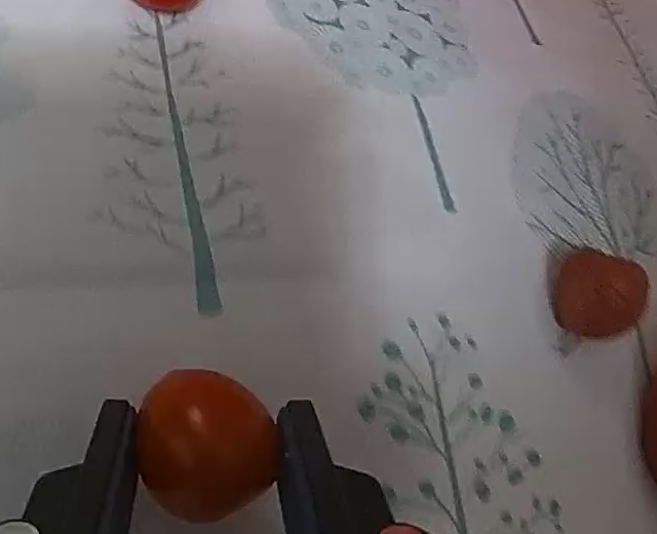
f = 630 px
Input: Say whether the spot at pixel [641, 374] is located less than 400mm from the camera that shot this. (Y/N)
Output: Y
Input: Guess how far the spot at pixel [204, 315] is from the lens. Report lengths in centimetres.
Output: Maybe 15.1cm.
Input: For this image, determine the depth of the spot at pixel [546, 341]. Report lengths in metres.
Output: Estimated at 0.197m.
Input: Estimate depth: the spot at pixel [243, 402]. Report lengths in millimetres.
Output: About 112mm.
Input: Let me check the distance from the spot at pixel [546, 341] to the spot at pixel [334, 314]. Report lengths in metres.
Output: Just about 0.078m.
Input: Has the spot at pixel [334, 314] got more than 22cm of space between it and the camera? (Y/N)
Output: N
